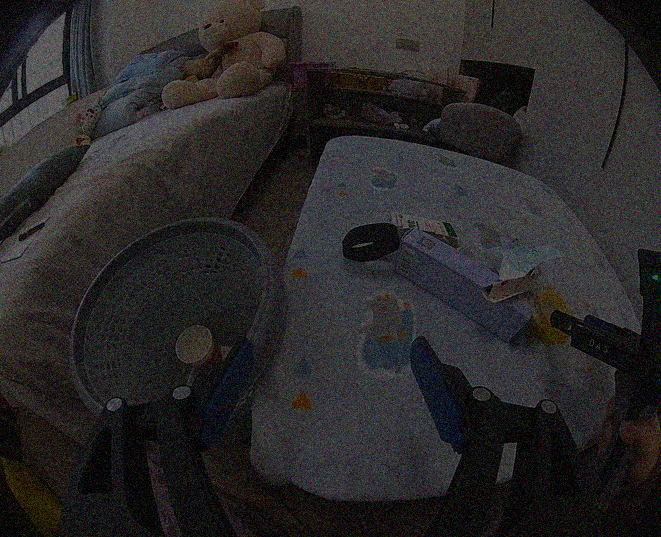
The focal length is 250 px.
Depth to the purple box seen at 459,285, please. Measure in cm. 21.8
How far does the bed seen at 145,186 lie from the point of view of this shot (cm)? 43.5
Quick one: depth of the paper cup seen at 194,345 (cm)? 36.6
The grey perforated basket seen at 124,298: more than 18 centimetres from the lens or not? yes
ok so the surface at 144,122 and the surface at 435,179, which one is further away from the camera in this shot surface at 144,122
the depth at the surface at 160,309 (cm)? 32.7
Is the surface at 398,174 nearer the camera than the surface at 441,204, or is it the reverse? surface at 441,204
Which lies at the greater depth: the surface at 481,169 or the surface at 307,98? surface at 307,98
